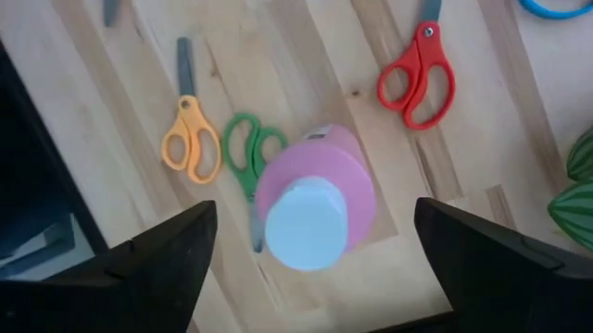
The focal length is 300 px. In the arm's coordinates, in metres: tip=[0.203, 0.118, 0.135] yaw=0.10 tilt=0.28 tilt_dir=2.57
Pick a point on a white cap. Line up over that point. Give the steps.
White cap: pixel (307, 225)
Going straight down, the gripper lands at: (325, 218)
Gap right in the image ≈ -0.005 m
Gap up in the image ≈ 0.000 m
Image right, in the arm's axes = (cos(yaw), sin(yaw)) = (cos(0.10), sin(0.10)) = (0.995, 0.100)
Image up, in the arm's axes = (-sin(yaw), cos(yaw)) = (-0.100, 0.995)
Move = gap right × image right + gap up × image up = -0.005 × (0.995, 0.100) + 0.000 × (-0.100, 0.995) = (-0.005, -0.001) m
Goal = tip + move = (0.203, 0.118) + (-0.005, -0.001) = (0.198, 0.117) m
Length of the move = √((-0.005)² + (-0.001)²) = 0.005 m
Lined up before moving (within 0.02 m)? 0.005 < 0.02, so yes
